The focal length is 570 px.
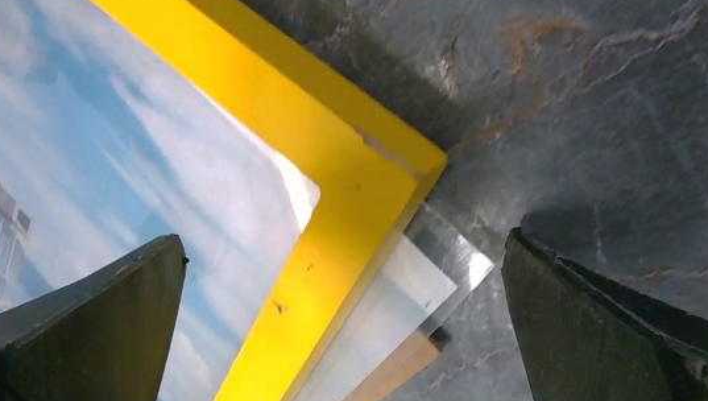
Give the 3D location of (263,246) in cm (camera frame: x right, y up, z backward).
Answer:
(-3.2, -1.6, -20.1)

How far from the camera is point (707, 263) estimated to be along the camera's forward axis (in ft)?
0.429

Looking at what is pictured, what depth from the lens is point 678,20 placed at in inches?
4.65

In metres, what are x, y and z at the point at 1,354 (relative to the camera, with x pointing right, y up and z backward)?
(-0.046, -0.020, -0.074)

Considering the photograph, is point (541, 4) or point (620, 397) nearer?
point (620, 397)

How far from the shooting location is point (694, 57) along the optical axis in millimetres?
119

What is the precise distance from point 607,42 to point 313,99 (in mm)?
69

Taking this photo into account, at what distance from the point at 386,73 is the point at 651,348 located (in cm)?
10.0

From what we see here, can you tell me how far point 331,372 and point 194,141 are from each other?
95mm

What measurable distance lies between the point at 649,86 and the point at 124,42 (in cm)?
17.0

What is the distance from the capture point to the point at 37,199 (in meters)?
0.262

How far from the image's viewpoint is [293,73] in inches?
5.73

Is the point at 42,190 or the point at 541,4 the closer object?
the point at 541,4

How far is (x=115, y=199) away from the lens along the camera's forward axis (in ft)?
0.771

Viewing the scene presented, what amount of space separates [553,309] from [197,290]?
153 millimetres

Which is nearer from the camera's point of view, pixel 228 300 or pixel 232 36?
pixel 232 36

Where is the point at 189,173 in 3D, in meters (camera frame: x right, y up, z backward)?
(-0.060, 0.010, -0.208)

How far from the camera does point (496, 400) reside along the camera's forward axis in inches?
6.80

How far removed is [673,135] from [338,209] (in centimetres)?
8.0

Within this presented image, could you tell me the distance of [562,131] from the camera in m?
0.137

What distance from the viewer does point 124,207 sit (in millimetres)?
234

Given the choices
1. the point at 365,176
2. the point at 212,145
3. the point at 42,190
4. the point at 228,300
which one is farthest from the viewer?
the point at 42,190

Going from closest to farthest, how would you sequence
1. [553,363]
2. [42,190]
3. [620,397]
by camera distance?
1. [620,397]
2. [553,363]
3. [42,190]
